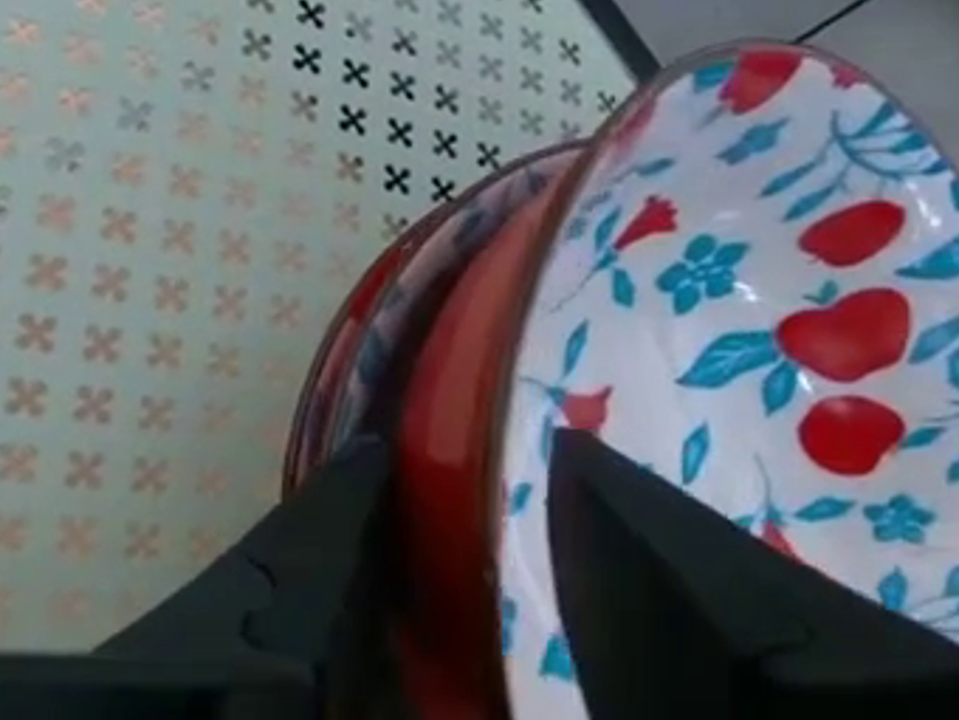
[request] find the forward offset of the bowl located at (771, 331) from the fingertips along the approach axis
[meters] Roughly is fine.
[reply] Depth-wise, along the approach, the bowl located at (771, 331) lies in front of the fingers by 0.06m.
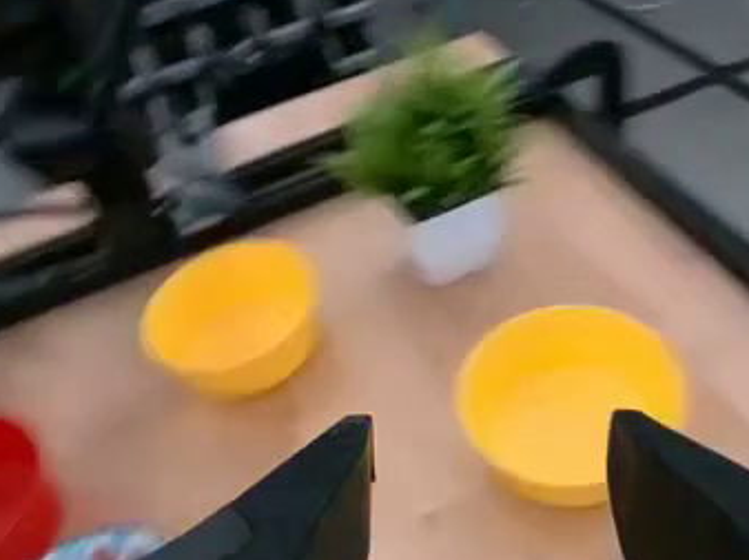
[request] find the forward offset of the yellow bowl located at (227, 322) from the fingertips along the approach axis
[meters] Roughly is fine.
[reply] Depth-wise, along the approach, the yellow bowl located at (227, 322) lies in front of the fingers by 0.39m.
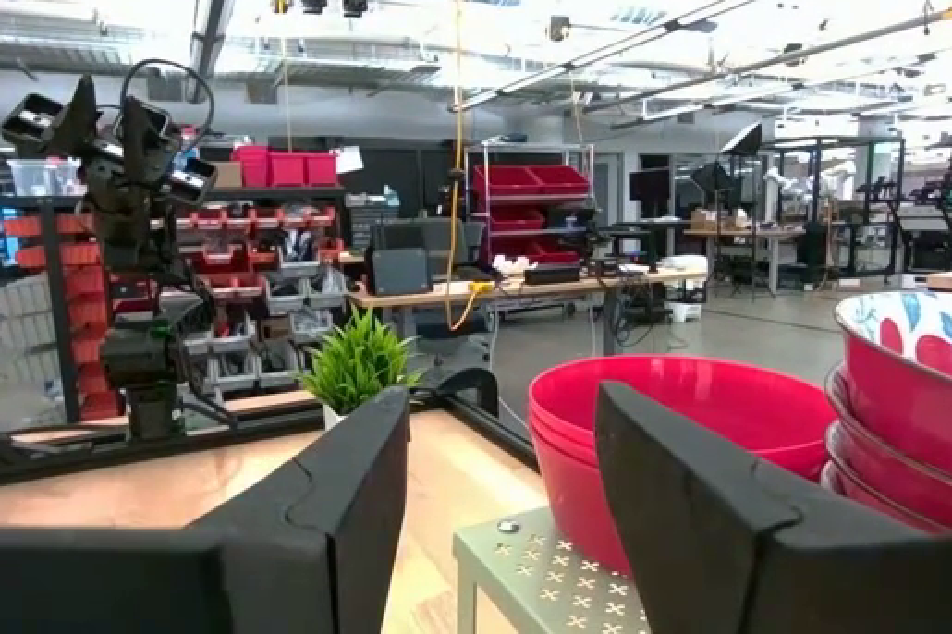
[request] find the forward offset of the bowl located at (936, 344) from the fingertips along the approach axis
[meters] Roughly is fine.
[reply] Depth-wise, along the approach, the bowl located at (936, 344) lies in front of the fingers by 0.08m.
